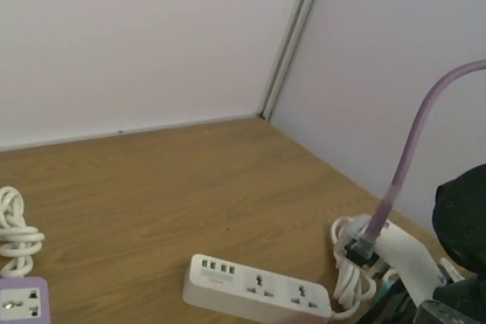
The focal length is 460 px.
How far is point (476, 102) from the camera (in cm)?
71.3
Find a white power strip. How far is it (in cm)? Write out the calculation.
Position in the image: (223, 285)
Opposite edges: (186, 276), (332, 315)
Size in pixels = √((332 - 186)² + (315 - 276)²) = 151 px
Actual size ≈ 16.1 cm
Distance = focal length · actual size / size in pixels = 460 · 16.1 / 151 = 49.0 cm
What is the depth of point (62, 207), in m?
0.572
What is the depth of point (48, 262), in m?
0.491
